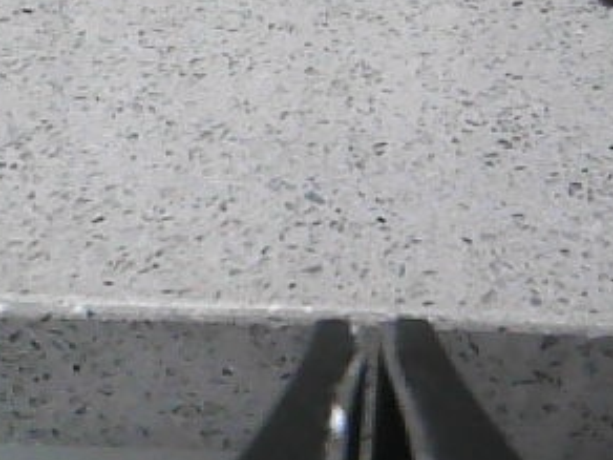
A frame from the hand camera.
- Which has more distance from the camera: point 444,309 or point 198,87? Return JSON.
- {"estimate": "point 198,87"}
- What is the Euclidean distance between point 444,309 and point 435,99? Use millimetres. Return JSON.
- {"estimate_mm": 65}
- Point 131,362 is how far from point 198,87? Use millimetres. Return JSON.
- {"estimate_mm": 75}
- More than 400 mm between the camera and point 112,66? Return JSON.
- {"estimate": false}
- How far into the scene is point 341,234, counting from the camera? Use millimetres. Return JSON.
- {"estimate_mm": 207}
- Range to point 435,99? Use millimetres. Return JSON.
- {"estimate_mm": 239}
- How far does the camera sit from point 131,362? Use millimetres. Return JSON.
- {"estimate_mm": 197}
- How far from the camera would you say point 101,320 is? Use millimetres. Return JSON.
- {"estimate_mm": 193}
